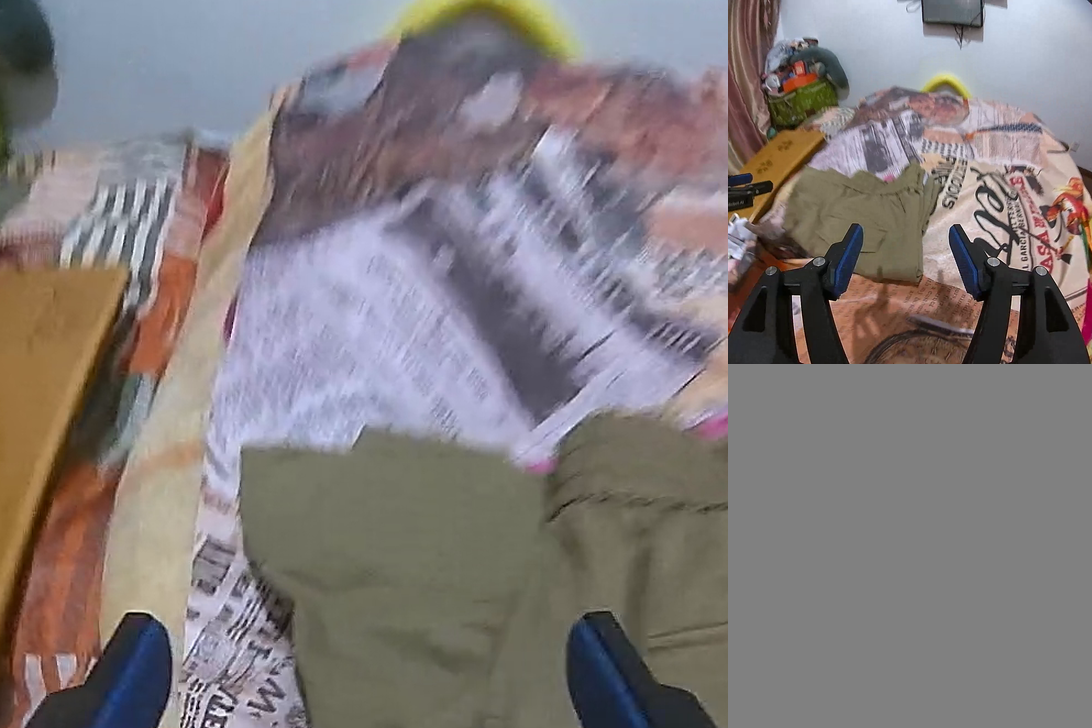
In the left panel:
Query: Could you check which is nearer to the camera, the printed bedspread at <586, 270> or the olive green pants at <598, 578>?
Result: olive green pants
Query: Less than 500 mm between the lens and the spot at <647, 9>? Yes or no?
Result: no
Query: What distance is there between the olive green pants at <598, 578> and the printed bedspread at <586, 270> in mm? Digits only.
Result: 261
